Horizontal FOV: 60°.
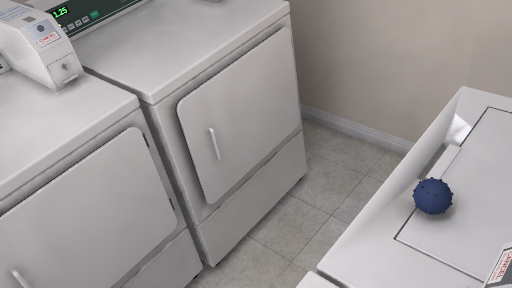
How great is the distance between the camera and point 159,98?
1348 mm

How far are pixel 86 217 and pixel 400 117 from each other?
4.948 ft

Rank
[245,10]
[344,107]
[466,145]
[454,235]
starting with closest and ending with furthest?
1. [454,235]
2. [466,145]
3. [245,10]
4. [344,107]

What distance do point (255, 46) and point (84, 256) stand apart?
2.940 ft

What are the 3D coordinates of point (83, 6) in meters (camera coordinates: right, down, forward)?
(-0.655, -0.522, 1.694)

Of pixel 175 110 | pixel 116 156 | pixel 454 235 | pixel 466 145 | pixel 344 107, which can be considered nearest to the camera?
pixel 454 235

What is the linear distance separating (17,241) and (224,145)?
0.729 meters

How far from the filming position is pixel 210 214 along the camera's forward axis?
1.749 metres

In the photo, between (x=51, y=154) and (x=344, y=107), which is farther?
(x=344, y=107)

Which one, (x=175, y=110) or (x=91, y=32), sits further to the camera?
(x=91, y=32)

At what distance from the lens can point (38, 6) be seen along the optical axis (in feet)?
5.217

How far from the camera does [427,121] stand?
2067 mm

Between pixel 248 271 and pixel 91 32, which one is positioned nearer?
pixel 91 32

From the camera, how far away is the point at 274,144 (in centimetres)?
187.4

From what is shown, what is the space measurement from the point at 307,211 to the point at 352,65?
29.05 inches

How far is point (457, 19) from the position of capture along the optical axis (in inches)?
66.83

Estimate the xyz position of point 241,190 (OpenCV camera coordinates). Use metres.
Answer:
(-0.060, 0.192, 1.846)

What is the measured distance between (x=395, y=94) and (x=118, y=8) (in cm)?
128.4

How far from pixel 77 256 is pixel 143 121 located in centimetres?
44.7

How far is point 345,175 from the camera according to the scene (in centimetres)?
222.4

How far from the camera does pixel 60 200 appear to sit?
47.99 inches

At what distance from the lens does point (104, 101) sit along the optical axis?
1.321 metres

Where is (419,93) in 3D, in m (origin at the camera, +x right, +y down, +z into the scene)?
(0.735, -0.227, 2.006)
